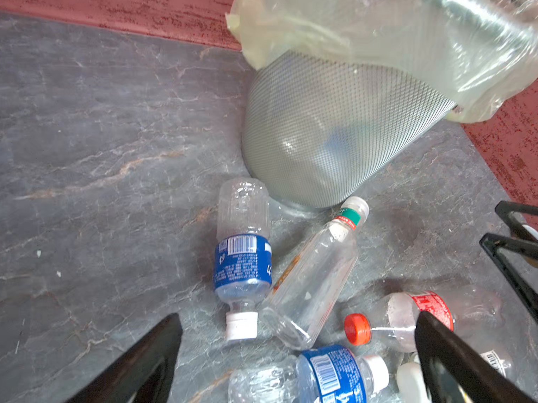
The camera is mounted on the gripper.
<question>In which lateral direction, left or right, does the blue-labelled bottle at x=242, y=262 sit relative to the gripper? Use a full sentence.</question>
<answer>Horizontally, the blue-labelled bottle at x=242, y=262 is offset from the gripper to the left.</answer>
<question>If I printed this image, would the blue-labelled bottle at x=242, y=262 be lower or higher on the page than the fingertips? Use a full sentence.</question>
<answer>The blue-labelled bottle at x=242, y=262 is higher in the image.</answer>
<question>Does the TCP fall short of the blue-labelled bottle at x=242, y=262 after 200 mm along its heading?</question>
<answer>No.</answer>
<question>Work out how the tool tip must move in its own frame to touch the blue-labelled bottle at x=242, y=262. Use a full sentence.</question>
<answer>The TCP reaches the blue-labelled bottle at x=242, y=262 after a tool-frame translation of 54 mm left, 81 mm down and 124 mm forward.</answer>
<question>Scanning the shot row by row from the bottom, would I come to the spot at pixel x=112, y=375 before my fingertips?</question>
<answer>Yes.</answer>
